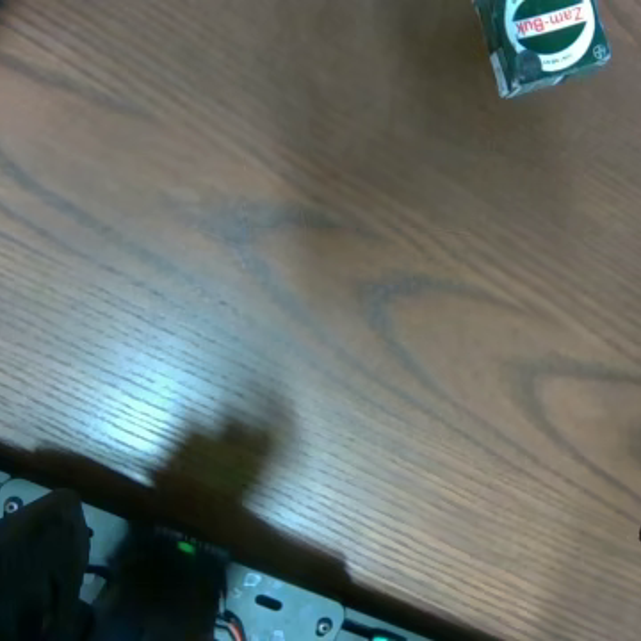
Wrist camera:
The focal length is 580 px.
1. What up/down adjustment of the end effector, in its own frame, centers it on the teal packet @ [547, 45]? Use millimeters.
You'd move 69 millimeters up.
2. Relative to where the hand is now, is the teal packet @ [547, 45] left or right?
Right, judging by the image.
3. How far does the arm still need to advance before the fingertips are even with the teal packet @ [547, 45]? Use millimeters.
288 millimeters.
